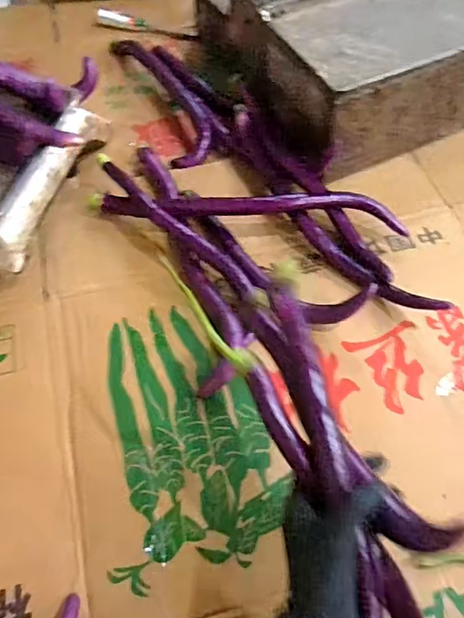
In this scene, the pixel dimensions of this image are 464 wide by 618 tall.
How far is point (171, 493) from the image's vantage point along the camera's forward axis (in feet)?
1.721

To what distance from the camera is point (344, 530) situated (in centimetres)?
36.2

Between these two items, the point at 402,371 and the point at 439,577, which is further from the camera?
the point at 402,371

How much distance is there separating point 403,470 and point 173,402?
9.84 inches

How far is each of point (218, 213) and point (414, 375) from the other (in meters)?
0.318

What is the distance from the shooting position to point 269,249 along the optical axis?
2.193ft

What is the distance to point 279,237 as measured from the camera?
67.4 centimetres

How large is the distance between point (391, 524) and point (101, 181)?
0.601 meters

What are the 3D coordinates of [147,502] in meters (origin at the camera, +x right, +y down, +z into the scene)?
(-0.081, 0.191, 0.522)

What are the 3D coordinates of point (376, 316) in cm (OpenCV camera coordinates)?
(17.3, 0.9, 61.1)

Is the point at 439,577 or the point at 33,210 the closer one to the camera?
the point at 439,577

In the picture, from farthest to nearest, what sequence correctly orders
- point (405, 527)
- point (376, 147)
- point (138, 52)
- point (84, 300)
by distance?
1. point (138, 52)
2. point (376, 147)
3. point (84, 300)
4. point (405, 527)

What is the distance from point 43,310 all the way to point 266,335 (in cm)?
31.4

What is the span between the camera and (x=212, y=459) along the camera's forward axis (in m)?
0.536

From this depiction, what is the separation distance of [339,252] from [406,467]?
269mm

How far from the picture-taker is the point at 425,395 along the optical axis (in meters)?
0.562

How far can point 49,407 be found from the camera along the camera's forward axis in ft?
1.900

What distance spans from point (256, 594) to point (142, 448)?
0.582 feet

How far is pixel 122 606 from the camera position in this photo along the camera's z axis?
0.480 m

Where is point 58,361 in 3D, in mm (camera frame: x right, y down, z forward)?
(-195, 59, 607)

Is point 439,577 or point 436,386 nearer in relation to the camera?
point 439,577

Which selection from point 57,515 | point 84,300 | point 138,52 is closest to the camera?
point 57,515

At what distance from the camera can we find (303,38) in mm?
651
